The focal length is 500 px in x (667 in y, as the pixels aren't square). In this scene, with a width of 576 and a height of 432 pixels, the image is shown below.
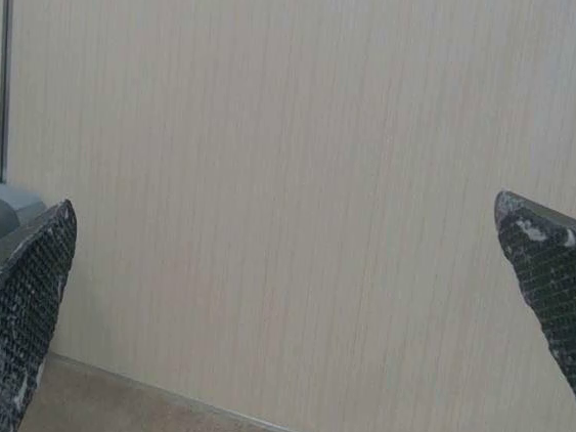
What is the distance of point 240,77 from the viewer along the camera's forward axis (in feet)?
3.00

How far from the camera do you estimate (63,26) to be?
3.148 ft

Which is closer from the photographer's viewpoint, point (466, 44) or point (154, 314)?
point (466, 44)

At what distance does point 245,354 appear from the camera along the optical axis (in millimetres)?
1037

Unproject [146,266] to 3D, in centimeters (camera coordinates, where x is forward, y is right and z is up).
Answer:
(103.5, -30.1, -8.1)

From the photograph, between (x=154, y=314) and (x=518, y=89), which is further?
(x=154, y=314)

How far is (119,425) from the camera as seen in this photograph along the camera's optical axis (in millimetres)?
955

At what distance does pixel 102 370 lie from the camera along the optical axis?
3.615 feet

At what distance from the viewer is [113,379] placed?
108.6 centimetres

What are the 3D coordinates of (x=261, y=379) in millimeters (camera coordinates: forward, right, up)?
(1042, -59, -255)

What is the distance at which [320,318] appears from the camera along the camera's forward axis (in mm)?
991

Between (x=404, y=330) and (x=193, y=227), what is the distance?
0.43 metres

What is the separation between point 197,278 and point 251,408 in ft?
0.78

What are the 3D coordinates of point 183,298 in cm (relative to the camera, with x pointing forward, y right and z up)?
(103.4, -22.1, -13.0)

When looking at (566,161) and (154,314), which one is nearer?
(566,161)

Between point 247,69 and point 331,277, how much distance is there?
0.34 meters

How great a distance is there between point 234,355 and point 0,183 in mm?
584

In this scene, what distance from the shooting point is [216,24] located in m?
0.90

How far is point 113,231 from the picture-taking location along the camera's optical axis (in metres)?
1.03

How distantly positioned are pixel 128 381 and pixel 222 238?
34.6 cm

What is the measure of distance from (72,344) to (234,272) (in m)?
0.42
